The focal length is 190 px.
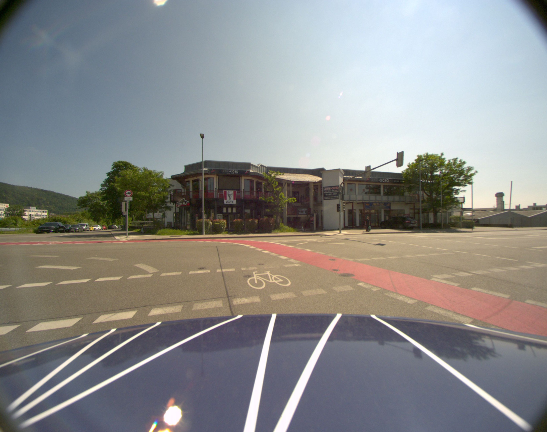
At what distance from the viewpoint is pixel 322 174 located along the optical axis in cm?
2530

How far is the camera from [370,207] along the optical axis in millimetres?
28229

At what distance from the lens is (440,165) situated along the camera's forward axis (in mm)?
26073

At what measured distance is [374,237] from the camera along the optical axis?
15.1 metres

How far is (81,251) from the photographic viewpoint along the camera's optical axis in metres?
9.64

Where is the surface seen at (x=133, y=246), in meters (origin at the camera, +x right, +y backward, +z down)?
(-8.41, -11.43, 1.70)

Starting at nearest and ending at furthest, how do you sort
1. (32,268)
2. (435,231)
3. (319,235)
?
1. (32,268)
2. (319,235)
3. (435,231)

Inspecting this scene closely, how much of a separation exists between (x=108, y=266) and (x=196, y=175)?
62.2ft

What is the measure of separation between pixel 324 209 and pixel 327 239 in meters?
12.1

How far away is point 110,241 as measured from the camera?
15.0 metres

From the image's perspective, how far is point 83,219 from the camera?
4559 centimetres

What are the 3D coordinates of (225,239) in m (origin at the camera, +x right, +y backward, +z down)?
(-4.04, -15.75, 1.77)

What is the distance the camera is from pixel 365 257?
771 cm

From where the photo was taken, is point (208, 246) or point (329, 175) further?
point (329, 175)

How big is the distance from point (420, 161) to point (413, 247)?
25.3 meters

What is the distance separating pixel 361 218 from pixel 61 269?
102ft

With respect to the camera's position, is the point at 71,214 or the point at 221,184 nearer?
the point at 221,184

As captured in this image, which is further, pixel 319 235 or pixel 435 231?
pixel 435 231

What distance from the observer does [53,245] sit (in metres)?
12.4

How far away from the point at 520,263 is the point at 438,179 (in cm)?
2550

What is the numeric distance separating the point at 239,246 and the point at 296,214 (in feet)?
56.0

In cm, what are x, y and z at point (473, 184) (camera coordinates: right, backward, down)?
(2921, -2826, -498)

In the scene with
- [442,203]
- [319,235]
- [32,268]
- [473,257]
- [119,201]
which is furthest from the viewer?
[119,201]
